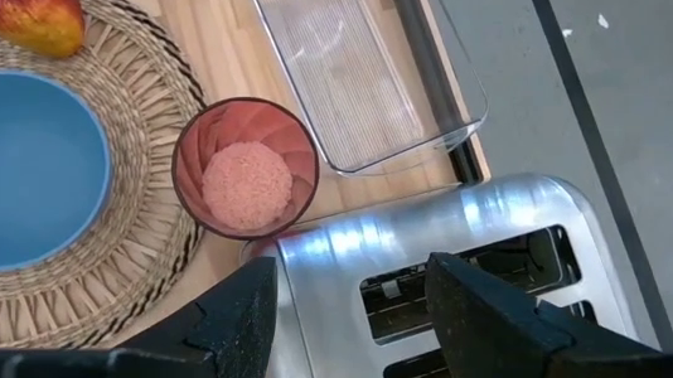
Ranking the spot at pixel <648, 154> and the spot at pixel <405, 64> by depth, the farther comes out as the spot at pixel <648, 154>.
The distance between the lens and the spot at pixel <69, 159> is 13.5 inches.
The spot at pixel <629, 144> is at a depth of 60.9 inches.
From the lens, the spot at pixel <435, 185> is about 17.6 inches away.
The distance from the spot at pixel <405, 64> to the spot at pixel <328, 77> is 3.5 inches.
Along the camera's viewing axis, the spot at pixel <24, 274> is 13.6 inches out.
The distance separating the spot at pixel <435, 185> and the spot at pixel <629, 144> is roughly 58.2 inches.
